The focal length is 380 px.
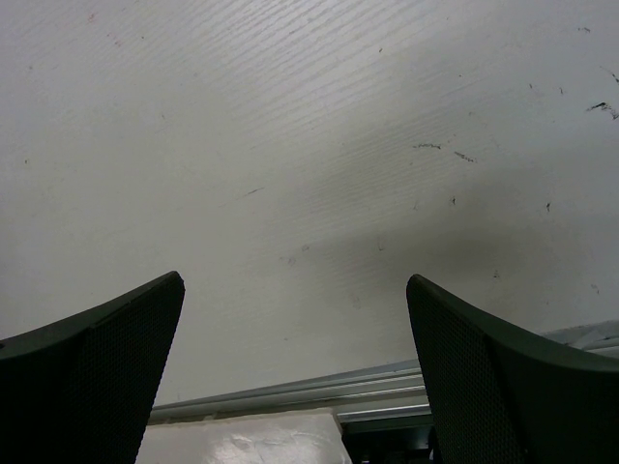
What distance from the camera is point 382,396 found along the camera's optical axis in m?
0.293

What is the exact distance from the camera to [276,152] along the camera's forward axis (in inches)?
9.37

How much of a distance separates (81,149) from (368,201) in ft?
0.692

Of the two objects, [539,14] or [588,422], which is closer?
[588,422]

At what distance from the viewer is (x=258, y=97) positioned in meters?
0.227

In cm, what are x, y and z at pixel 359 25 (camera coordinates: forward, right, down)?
(20.0, 2.6, -11.3)

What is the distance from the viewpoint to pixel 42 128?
27.5cm

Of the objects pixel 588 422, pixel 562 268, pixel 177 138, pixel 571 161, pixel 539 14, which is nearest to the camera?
pixel 588 422

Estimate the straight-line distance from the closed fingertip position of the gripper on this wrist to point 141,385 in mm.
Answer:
64

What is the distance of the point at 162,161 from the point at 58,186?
0.099 metres

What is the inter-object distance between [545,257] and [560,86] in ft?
0.311

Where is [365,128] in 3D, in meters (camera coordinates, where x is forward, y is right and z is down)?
(0.219, 0.032, -0.064)

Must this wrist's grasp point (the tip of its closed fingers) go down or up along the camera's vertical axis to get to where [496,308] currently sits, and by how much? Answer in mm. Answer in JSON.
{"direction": "down", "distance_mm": 29}

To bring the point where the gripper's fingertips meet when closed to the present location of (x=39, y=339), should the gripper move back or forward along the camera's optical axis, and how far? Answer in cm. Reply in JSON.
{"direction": "back", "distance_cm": 6.5}

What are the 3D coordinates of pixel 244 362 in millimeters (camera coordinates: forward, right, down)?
(314, -55, 103)

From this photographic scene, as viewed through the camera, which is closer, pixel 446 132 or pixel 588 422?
pixel 588 422

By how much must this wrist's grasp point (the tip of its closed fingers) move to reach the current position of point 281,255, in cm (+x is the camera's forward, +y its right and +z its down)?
(11.6, -1.3, -0.4)

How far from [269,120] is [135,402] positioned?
171 millimetres

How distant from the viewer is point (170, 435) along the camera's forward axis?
36.9 cm

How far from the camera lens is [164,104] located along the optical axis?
24.4 centimetres

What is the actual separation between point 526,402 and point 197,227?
0.245 m

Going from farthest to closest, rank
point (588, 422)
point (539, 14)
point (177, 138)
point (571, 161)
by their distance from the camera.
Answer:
point (177, 138) → point (571, 161) → point (539, 14) → point (588, 422)

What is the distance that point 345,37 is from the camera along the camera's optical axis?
0.668 ft

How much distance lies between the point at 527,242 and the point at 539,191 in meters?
0.030

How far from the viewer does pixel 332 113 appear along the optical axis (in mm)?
220

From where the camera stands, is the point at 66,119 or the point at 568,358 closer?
the point at 568,358

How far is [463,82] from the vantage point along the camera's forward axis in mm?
198
